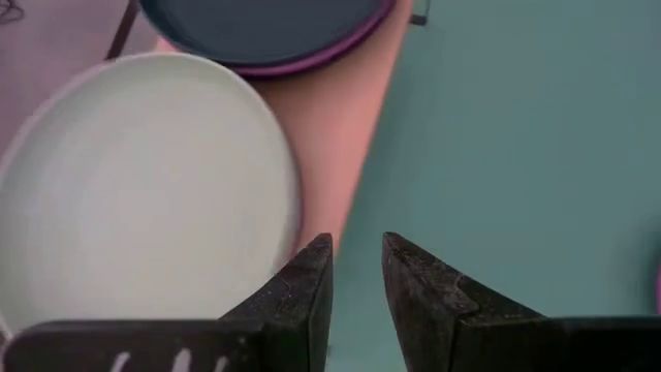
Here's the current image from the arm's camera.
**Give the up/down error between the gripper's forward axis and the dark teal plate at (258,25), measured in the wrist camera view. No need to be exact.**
up 84mm

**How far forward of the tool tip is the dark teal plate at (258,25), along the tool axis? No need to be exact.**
about 162mm

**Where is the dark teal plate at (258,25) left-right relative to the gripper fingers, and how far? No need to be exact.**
left 63mm

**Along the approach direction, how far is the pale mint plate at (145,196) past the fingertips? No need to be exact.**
about 118mm

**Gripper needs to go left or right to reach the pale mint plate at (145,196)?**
left

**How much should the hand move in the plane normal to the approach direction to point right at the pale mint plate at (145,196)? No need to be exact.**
left 141mm and down 28mm

